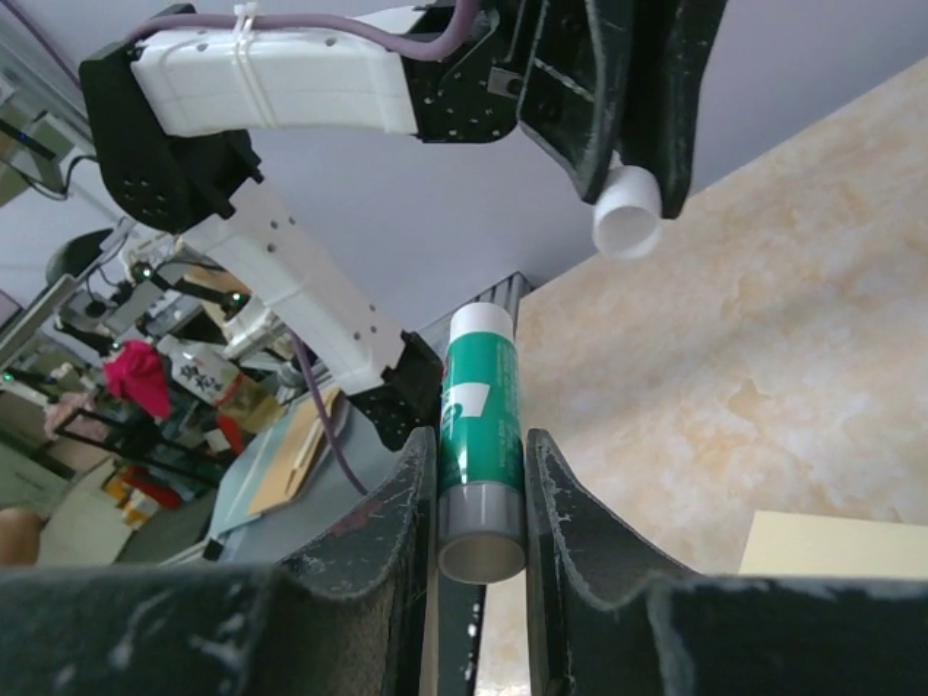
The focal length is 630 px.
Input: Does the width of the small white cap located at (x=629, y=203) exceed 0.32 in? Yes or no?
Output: Yes.
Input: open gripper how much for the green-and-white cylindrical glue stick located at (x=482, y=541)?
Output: 0.7 in.
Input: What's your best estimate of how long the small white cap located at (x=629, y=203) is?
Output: 1.1 in.
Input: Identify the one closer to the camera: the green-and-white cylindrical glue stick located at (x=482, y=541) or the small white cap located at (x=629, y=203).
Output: The green-and-white cylindrical glue stick.
